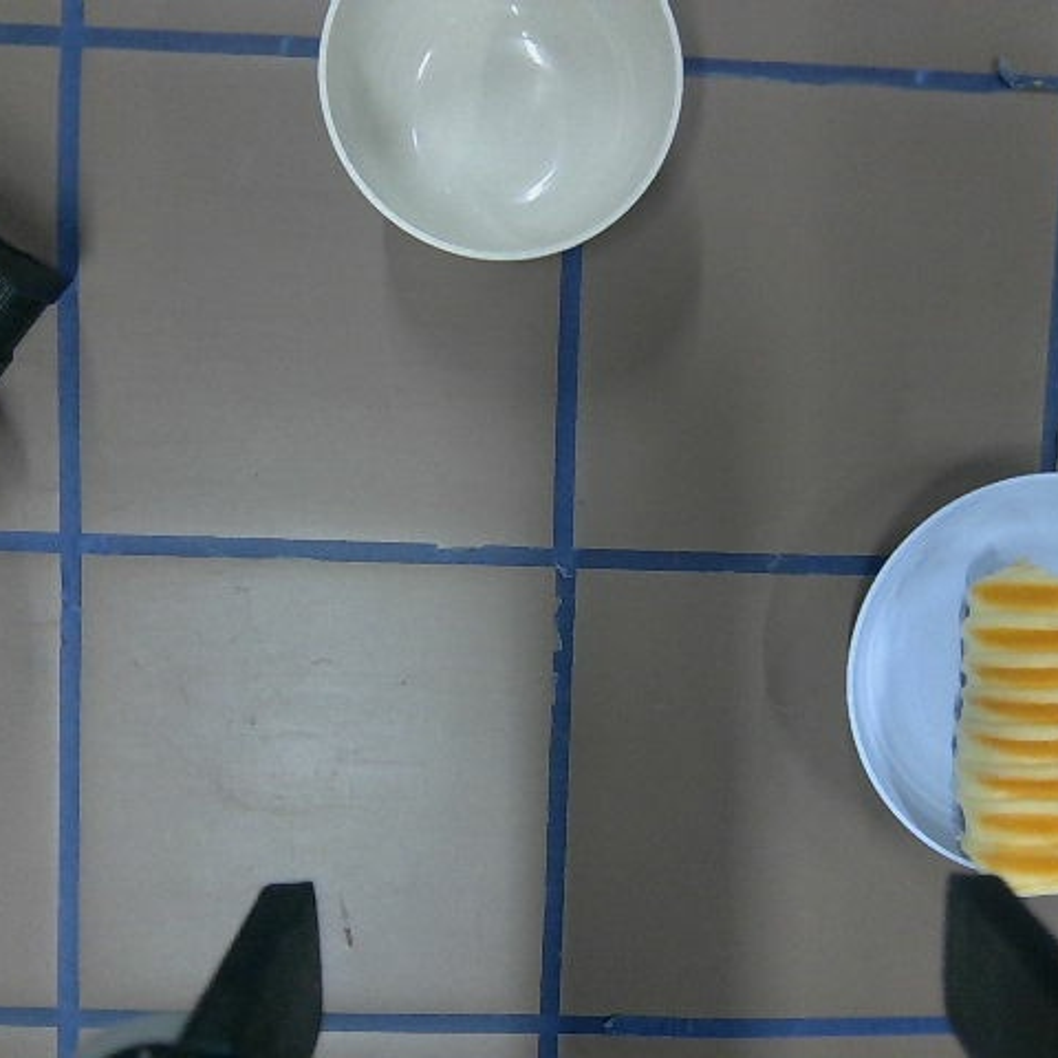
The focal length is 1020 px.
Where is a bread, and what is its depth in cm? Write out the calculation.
Position in the image: (1028, 761)
Opposite edges: (1022, 563), (1035, 893)
Span in pixels = √((1035 - 1022)² + (893 - 563)²) = 330 px
True span ≈ 15.4 cm
Depth = focal length · true span / span in pixels = 1020 · 15.4 / 330 = 47.6 cm
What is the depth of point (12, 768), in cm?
50.3
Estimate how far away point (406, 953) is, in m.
0.517
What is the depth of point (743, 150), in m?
0.498
